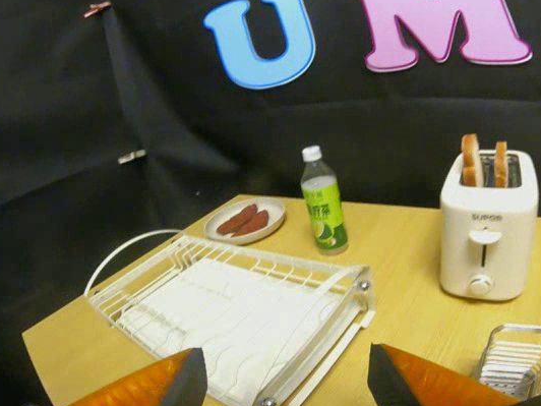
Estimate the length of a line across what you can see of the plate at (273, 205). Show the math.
Real size ≈ 18.6 cm
Edge pixels: (205, 232), (284, 212)
Size in the image = √((284 - 205)² + (232 - 212)²) = 81 px
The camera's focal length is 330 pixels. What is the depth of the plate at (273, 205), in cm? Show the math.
Depth = focal length · real size / size in the image = 330 · 18.6 / 81 = 75.8 cm
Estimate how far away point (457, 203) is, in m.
0.351
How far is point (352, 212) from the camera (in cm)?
73.2
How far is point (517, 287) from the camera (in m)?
0.349
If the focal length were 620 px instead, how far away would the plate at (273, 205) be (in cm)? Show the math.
Depth = focal length · real size / size in the image = 620 · 18.6 / 81 = 142.4 cm
